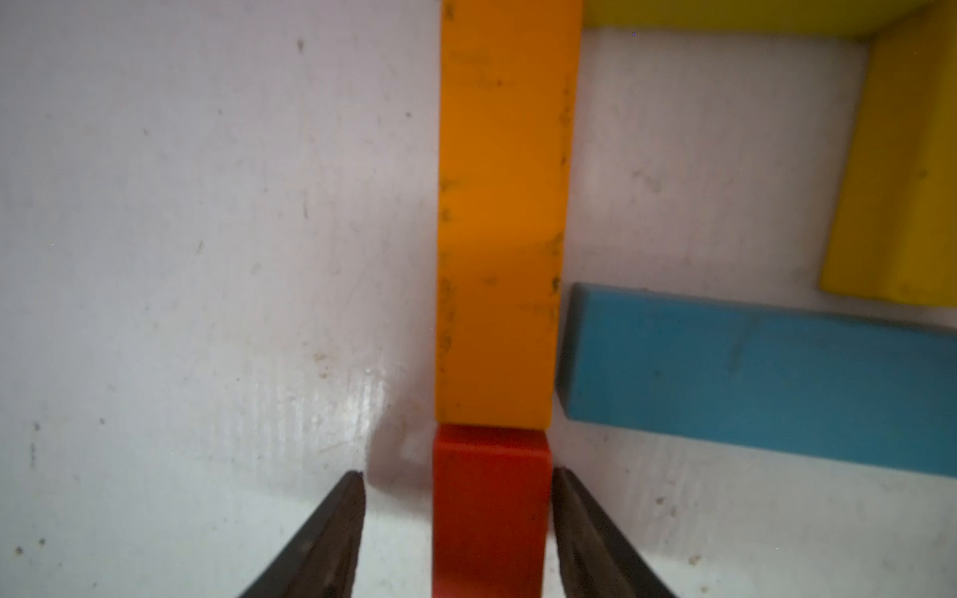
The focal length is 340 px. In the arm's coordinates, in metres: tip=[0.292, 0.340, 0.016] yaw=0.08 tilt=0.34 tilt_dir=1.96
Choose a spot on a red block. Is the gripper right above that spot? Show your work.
Red block: at (489, 512)
Where the gripper would land: (469, 489)
Error right in the image ≈ 0.006 m
Error up in the image ≈ 0.002 m
Image right, in the arm's axes = (cos(yaw), sin(yaw)) = (cos(0.08), sin(0.08)) = (0.997, 0.080)
Image up, in the arm's axes = (-sin(yaw), cos(yaw)) = (-0.080, 0.997)
Move = error right * image right + error up * image up = 0.006 * (0.997, 0.080) + 0.002 * (-0.080, 0.997) = (0.006, 0.002) m
Goal = tip + move = (0.292, 0.340) + (0.006, 0.002) = (0.298, 0.342) m
Distance to move = sqrt(0.006^2 + 0.002^2) = 0.006 m
Lined up (within 0.02 m)? 0.006 < 0.02, so yes
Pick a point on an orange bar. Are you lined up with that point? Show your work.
Orange bar: at (499, 208)
Where the gripper would land: (469, 489)
Error right in the image ≈ 0.008 m
Error up in the image ≈ 0.072 m
Image right, in the arm's axes = (cos(yaw), sin(yaw)) = (cos(0.08), sin(0.08)) = (0.997, 0.080)
Image up, in the arm's axes = (-sin(yaw), cos(yaw)) = (-0.080, 0.997)
Move = error right * image right + error up * image up = 0.008 * (0.997, 0.080) + 0.072 * (-0.080, 0.997) = (0.002, 0.072) m
Goal = tip + move = (0.292, 0.340) + (0.002, 0.072) = (0.294, 0.412) m
Distance to move = sqrt(0.002^2 + 0.072^2) = 0.072 m
Lined up (within 0.02 m)? 0.072 >= 0.02, so no
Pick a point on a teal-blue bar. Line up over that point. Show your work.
Teal-blue bar: at (751, 372)
Where the gripper would land: (469, 489)
Error right in the image ≈ 0.064 m
Error up in the image ≈ 0.038 m
Image right, in the arm's axes = (cos(yaw), sin(yaw)) = (cos(0.08), sin(0.08)) = (0.997, 0.080)
Image up, in the arm's axes = (-sin(yaw), cos(yaw)) = (-0.080, 0.997)
Move = error right * image right + error up * image up = 0.064 * (0.997, 0.080) + 0.038 * (-0.080, 0.997) = (0.061, 0.043) m
Goal = tip + move = (0.292, 0.340) + (0.061, 0.043) = (0.353, 0.383) m
Distance to move = sqrt(0.061^2 + 0.043^2) = 0.075 m
Already lined up (within 0.02 m)? 0.075 >= 0.02, so no
